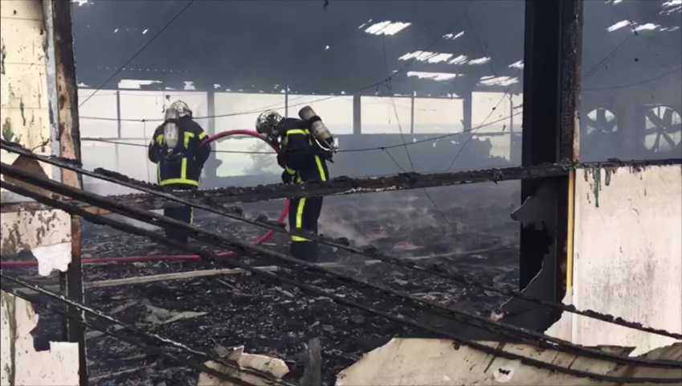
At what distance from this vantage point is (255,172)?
24.5 meters

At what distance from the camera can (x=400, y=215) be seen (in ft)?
36.4

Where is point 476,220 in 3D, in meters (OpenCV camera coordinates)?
(2.87, 0.59, 10.35)

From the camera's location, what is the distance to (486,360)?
2404 millimetres

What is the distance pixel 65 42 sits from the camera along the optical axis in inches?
61.0

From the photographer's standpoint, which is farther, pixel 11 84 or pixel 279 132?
pixel 279 132

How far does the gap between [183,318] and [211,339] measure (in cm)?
53

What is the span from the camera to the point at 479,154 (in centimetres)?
3055

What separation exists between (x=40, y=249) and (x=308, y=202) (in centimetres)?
438

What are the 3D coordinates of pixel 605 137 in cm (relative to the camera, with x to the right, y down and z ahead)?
(1287, -268, 2386)

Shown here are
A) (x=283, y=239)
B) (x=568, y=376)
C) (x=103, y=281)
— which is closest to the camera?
(x=568, y=376)

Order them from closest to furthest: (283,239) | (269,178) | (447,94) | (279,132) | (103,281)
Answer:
(103,281) < (279,132) < (283,239) < (269,178) < (447,94)

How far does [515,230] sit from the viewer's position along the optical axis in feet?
30.0

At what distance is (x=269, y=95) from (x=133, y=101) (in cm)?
1019

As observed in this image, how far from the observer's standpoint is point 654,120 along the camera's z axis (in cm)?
2133

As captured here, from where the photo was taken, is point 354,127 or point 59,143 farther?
point 354,127

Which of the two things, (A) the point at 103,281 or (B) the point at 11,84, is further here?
(A) the point at 103,281

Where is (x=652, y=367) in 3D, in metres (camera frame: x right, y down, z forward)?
(1.80, 1.00, 2.83)

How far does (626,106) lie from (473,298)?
21563mm

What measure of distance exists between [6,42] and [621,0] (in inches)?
691

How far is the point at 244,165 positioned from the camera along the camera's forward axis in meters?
25.1

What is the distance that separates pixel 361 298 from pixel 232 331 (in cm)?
143

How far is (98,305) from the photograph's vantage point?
4.33m
